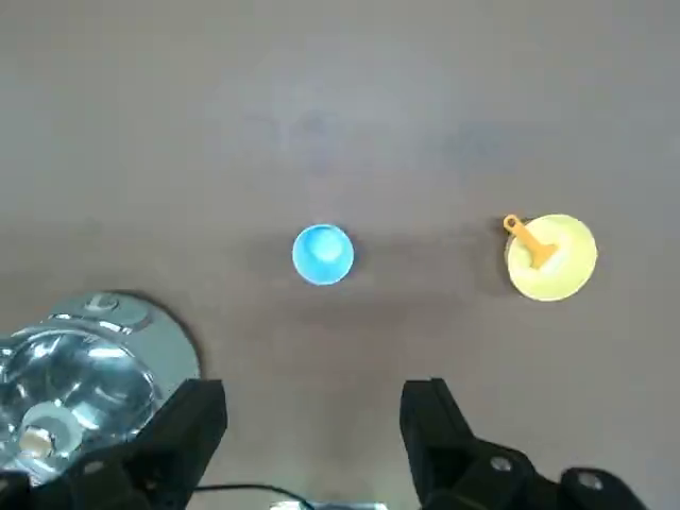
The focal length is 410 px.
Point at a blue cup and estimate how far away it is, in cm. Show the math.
Position in the image: (322, 249)
Endpoints: (292, 255), (353, 255)
Size in the image = 353 - 292 = 61 px
Physical size: about 8.2 cm
Distance = focal length * physical size / size in the image = 410 * 8.2 / 61 = 55.1 cm
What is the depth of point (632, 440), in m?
0.66
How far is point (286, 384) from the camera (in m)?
0.65
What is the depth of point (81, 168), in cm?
58.3
